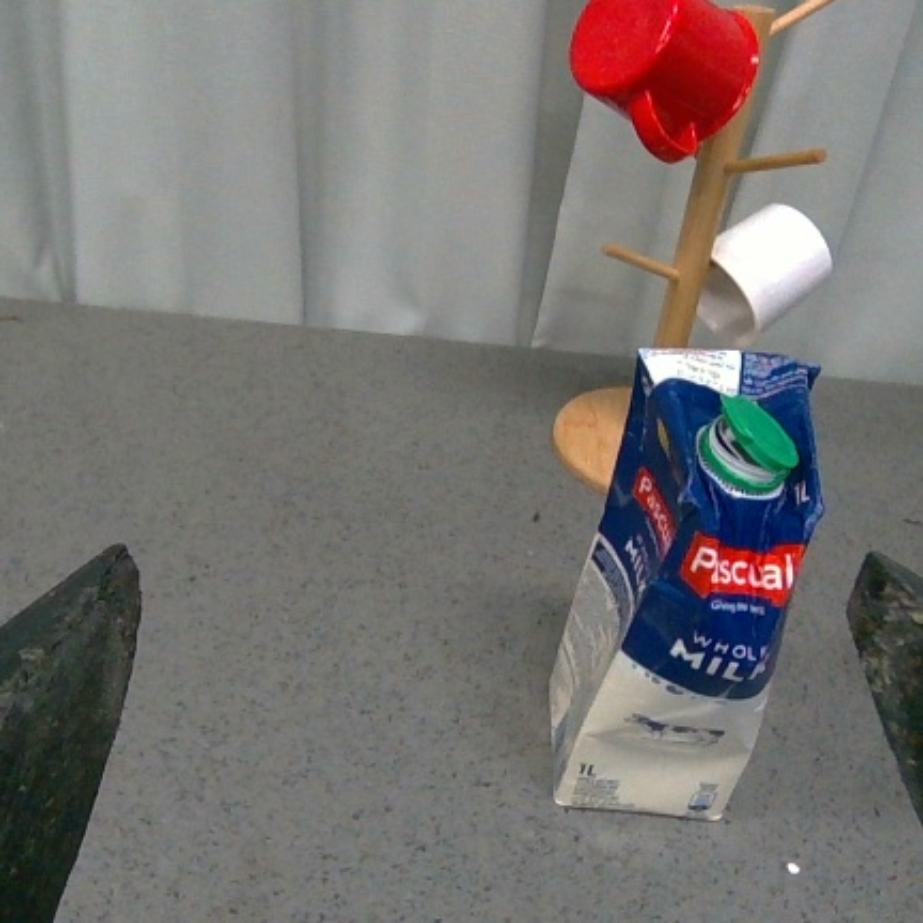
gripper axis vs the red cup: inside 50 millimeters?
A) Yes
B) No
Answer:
B)
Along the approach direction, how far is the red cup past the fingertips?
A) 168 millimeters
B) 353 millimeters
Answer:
B)
